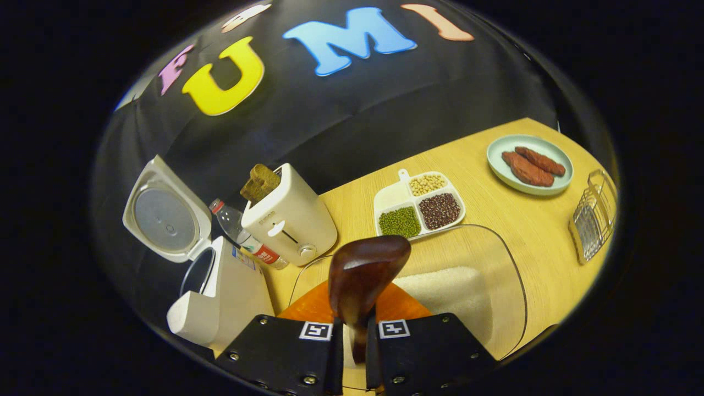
**The point at (342, 292) is how far from the camera? Measure in mm.**
69

**What's the as-the-crow-flies distance from the point at (342, 292) to the point at (258, 132)? Measure in mm.**
552

**Between the point at (233, 230) and the point at (258, 132), what's closest to the camera?**
point at (233, 230)

**Please tell me the depth of the point at (357, 88) as seen from the camera. Measure in mm.**
401

**Does the point at (493, 277) appear closer to the camera than the point at (355, 115) in this picture? (yes/no)**
Yes

**Please verify whether the lens is less than 990 millimeters from the point at (308, 98). (yes/no)**
Yes

**Estimate, in the real 3D scene, the distance from the point at (233, 230) to the point at (308, 98). Measure in mm.**
425

